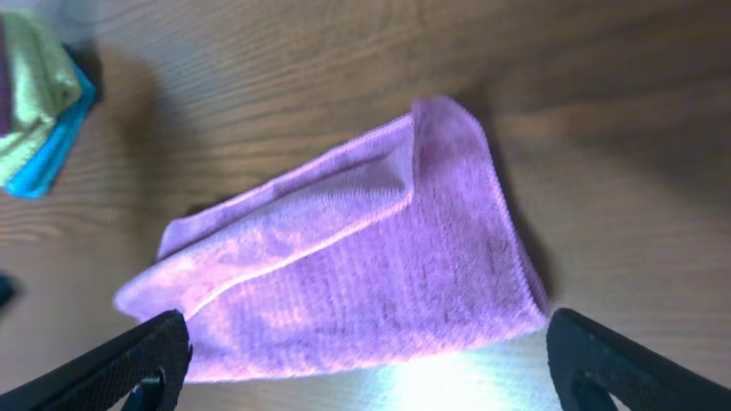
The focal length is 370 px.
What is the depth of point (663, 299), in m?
0.156
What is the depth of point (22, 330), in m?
0.437
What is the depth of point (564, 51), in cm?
17.5
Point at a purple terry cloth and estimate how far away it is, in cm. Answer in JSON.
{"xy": [354, 268], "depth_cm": 22.7}
